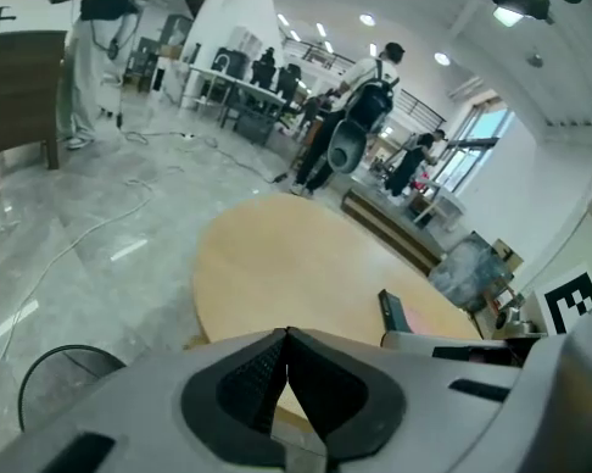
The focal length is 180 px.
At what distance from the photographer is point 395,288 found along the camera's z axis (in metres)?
0.393

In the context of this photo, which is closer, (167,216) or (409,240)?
(167,216)

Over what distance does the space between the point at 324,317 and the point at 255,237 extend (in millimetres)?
158

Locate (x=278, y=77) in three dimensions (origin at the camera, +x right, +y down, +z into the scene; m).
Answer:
(-0.261, -2.753, 2.611)

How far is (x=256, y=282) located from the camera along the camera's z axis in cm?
22.5

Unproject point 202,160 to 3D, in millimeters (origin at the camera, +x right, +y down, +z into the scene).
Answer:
(-774, -646, 1377)

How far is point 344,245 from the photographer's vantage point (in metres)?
0.417

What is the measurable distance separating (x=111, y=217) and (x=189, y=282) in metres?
0.479

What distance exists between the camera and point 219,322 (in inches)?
6.48

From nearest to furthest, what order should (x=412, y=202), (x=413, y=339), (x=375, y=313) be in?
(x=413, y=339) < (x=375, y=313) < (x=412, y=202)

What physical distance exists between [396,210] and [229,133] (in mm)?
2775

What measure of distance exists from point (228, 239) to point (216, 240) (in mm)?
19

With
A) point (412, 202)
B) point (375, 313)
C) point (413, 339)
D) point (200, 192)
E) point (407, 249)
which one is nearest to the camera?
point (413, 339)

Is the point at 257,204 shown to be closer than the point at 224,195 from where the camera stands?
Yes

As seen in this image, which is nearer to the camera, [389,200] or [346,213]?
[346,213]

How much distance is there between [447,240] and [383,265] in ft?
10.084

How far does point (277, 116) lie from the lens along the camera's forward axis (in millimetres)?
2506

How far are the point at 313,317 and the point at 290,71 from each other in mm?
3649

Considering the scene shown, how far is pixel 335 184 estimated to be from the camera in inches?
105.97

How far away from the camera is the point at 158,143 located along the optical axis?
4.077 feet

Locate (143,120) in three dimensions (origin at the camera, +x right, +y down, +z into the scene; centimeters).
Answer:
(-165.5, -130.0, 145.3)

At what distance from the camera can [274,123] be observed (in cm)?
266.1

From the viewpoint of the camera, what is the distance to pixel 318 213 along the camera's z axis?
47.8cm
